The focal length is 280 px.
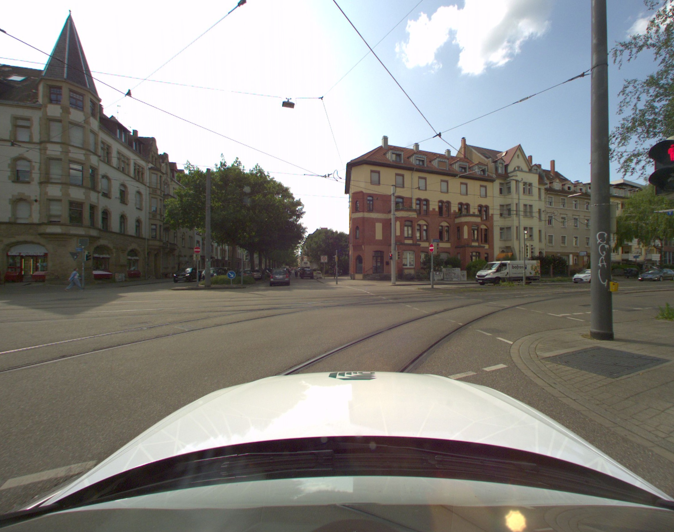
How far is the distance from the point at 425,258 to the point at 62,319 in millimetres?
32964

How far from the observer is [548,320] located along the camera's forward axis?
774 cm

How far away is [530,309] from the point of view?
9863mm

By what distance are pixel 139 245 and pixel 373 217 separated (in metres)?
30.0

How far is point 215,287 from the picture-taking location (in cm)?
2308

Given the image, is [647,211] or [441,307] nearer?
[441,307]

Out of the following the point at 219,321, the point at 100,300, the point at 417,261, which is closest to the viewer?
the point at 219,321

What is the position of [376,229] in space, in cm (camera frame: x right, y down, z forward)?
(497, -446, 3501)

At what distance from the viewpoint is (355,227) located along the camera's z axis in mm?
34960

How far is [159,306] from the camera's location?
1175 cm

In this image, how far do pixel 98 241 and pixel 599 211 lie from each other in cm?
3801

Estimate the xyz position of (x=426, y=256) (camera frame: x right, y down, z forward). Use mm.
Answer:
(11561, -1155, 35553)

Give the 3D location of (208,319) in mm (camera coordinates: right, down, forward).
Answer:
(-3794, 1568, 8584)

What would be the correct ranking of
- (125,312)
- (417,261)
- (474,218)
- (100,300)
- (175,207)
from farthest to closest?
(474,218) > (417,261) > (175,207) > (100,300) > (125,312)

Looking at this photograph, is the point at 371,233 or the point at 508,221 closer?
the point at 371,233

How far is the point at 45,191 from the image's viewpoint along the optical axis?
25771 mm

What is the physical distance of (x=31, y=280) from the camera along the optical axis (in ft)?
91.4

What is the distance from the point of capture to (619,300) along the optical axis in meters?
12.3

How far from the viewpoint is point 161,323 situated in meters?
7.95

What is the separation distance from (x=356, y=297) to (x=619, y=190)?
226ft

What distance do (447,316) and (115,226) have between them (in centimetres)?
3705

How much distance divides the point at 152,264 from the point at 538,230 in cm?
5671
